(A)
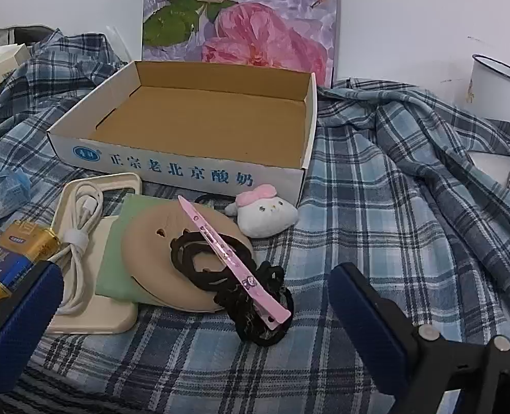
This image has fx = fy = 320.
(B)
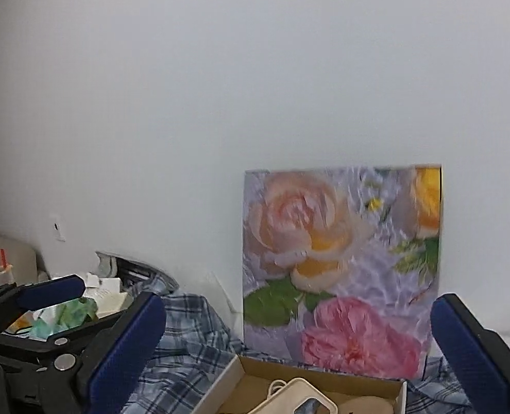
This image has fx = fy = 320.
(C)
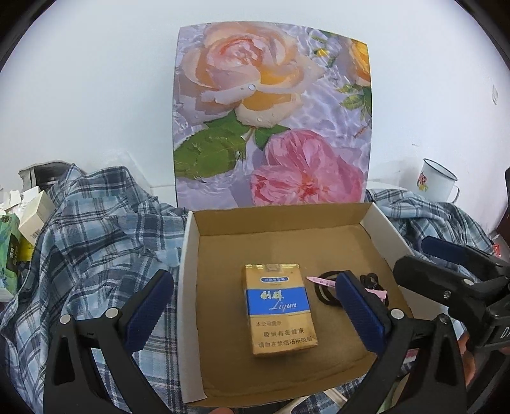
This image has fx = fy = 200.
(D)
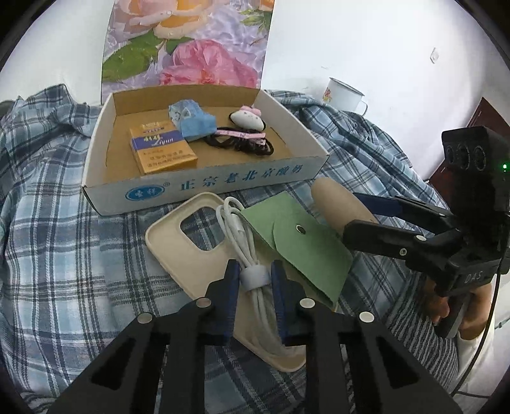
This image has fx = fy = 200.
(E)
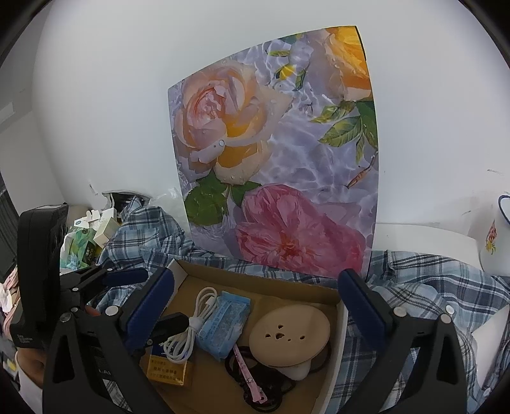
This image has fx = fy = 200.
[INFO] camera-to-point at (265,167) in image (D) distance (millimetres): 169
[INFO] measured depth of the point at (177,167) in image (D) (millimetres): 159
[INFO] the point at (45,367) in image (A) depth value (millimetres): 133
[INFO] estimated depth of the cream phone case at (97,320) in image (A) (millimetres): 161
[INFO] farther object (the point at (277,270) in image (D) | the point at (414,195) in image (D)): point at (414,195) in image (D)
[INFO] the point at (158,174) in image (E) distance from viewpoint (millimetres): 445
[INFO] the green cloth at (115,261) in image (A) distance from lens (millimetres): 169
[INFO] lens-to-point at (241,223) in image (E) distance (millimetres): 274
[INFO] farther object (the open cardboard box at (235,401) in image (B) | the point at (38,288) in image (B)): open cardboard box at (235,401) in image (B)
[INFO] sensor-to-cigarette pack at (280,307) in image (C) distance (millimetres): 150
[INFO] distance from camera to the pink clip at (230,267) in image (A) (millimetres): 158
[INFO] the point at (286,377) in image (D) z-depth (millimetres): 95
